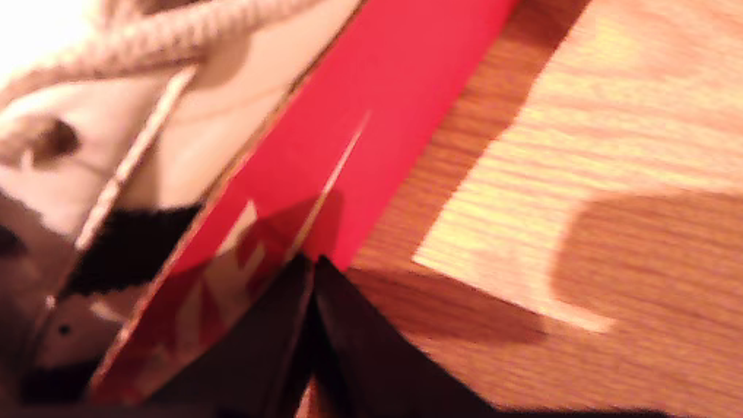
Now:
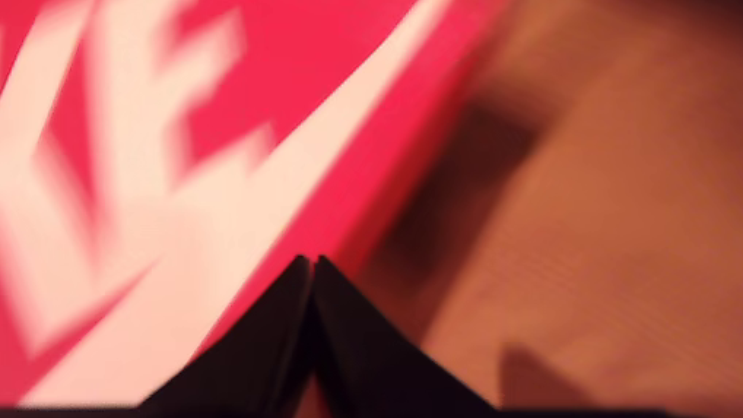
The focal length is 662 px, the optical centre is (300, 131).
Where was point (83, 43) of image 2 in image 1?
out of view
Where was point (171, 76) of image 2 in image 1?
out of view
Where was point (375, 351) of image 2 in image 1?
on the gripper
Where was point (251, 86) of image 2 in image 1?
out of view
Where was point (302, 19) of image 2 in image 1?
out of view
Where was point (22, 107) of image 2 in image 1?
out of view
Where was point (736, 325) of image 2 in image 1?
out of view
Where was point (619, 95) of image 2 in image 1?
out of view
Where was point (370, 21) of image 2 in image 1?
out of view
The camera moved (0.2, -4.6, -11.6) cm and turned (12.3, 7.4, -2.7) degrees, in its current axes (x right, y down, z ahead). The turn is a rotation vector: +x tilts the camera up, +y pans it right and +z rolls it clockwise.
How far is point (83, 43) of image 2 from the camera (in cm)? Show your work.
Match in image 1: out of view, so can't triangulate
Depth ≈ 24.0 cm
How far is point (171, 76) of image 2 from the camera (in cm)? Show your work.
Match in image 1: out of view, so can't triangulate
Depth ≈ 23.1 cm
